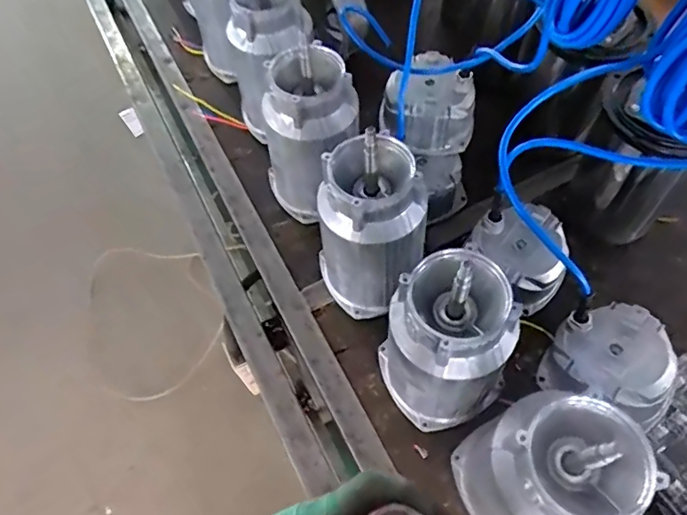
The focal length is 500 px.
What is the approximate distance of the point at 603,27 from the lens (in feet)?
1.359

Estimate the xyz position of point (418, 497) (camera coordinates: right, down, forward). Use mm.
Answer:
(51, 164, 342)

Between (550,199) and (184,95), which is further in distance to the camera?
(184,95)

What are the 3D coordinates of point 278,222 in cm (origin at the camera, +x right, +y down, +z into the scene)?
(-9.7, -5.2, 74.3)

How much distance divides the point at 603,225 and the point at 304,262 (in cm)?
41.7

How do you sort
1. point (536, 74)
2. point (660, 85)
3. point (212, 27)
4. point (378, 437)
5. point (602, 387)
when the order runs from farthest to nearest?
point (212, 27) > point (536, 74) > point (378, 437) > point (602, 387) > point (660, 85)

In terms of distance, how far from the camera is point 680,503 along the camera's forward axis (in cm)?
51.1

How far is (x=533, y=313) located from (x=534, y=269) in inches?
2.69

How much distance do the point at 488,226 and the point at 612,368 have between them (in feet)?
0.698

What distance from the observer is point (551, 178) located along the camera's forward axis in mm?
751

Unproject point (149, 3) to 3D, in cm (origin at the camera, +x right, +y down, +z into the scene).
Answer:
(-39.2, -51.2, 101.1)

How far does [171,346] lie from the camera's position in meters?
2.045

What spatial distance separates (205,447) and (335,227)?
1.574m

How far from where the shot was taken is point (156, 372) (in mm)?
2148

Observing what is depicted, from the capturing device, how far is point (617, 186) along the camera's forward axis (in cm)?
63.5

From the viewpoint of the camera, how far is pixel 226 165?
30.58 inches

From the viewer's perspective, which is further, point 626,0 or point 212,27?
point 212,27

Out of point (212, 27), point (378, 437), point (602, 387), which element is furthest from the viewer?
point (212, 27)

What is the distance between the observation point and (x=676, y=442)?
542mm

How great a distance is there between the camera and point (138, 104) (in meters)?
0.884

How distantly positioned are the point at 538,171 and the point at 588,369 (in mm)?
356

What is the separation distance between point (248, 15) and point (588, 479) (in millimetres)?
635

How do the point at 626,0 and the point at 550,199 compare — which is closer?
the point at 626,0
